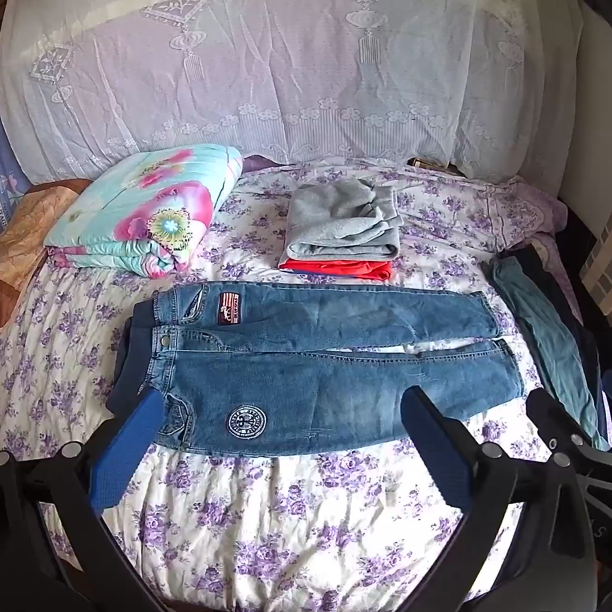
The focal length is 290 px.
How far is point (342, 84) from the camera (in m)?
0.538
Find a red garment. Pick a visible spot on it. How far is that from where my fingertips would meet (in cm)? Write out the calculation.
Where the fingertips would meet: at (281, 385), depth ≈ 13.1 cm
Red garment: at (374, 270), depth ≈ 55.3 cm
Forward = object depth - fingertip depth = 55.3 - 13.1 = 42.2 cm
Right of the fingertips ≈ 18.2 cm
Down from the fingertips ≈ -11.3 cm
Total distance = sqrt(forward^2 + right^2 + down^2) = sqrt(42.2^2 + 18.2^2 + (-11.3)^2) = 47.3 cm
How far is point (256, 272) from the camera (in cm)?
56.1
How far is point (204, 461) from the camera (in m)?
0.346
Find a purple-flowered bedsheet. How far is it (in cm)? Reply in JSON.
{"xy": [332, 530], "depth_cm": 27.6}
